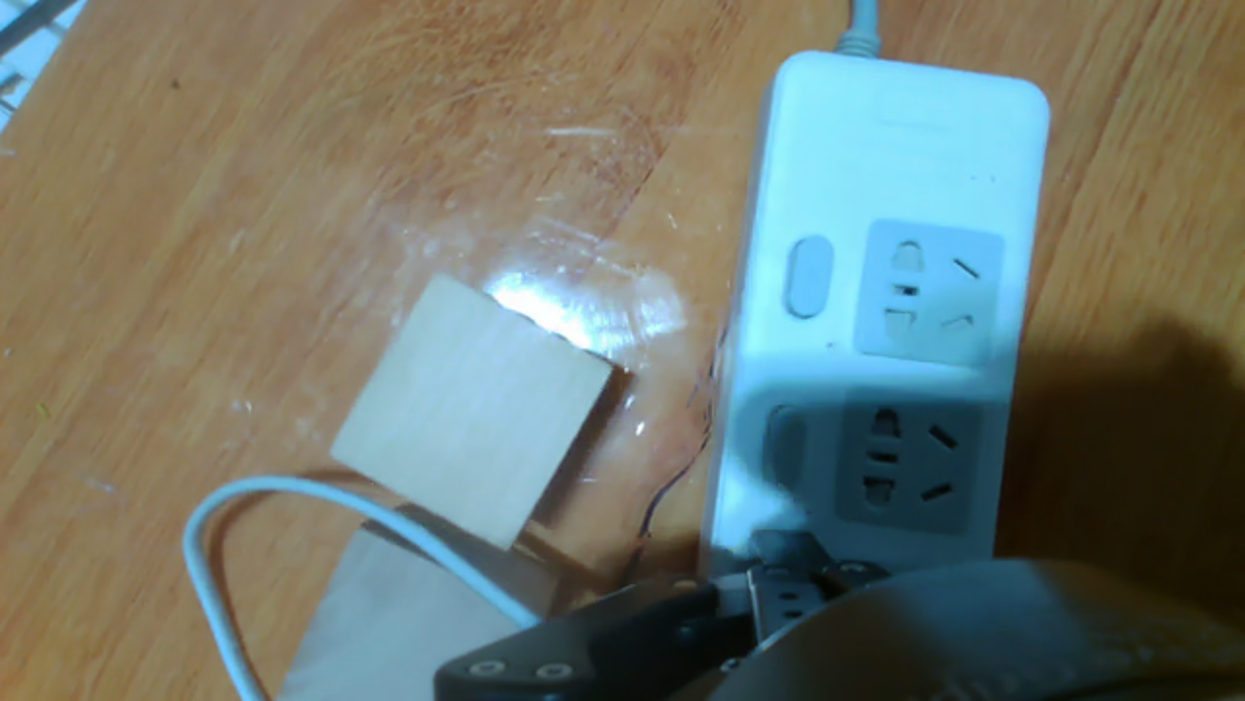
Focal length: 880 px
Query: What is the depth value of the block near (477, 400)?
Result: 0.205 meters
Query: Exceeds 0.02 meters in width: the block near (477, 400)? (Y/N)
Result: Y
